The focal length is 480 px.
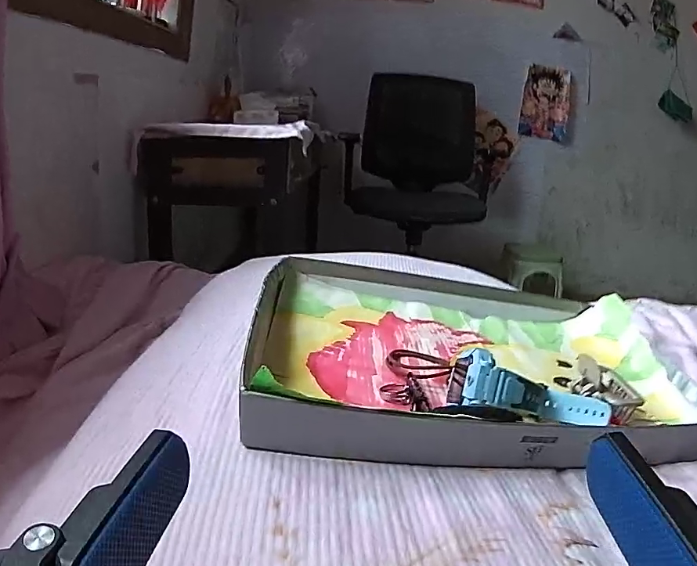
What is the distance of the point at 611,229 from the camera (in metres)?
2.215

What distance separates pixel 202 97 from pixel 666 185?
7.410 feet

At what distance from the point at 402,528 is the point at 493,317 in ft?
1.057

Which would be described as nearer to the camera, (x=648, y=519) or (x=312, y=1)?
(x=648, y=519)

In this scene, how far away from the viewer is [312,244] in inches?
88.96

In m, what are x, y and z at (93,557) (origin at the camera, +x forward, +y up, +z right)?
(0.064, -0.046, -0.045)

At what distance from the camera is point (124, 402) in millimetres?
295

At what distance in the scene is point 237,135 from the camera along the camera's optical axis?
1.020 metres

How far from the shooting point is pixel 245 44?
1913 millimetres

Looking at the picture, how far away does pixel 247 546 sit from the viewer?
0.176m

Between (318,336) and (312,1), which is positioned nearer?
(318,336)

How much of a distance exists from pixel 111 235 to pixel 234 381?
83.1 centimetres

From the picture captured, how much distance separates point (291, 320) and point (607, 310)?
1.075 feet

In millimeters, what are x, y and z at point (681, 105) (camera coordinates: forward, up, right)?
(1948, 952, 1707)

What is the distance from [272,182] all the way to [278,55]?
1236 mm

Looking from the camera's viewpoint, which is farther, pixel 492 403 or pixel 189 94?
pixel 189 94

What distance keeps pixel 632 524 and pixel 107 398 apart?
12.84 inches

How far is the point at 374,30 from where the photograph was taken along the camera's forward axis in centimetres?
199.1

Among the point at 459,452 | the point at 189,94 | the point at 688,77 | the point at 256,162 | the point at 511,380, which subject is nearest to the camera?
the point at 459,452

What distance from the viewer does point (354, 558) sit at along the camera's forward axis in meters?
0.173

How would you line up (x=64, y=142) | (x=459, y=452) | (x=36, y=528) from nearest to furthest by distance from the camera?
(x=36, y=528), (x=459, y=452), (x=64, y=142)

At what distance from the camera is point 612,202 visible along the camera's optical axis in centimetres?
217.4

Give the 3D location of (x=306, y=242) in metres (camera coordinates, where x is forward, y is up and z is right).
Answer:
(2.244, 0.189, -0.196)
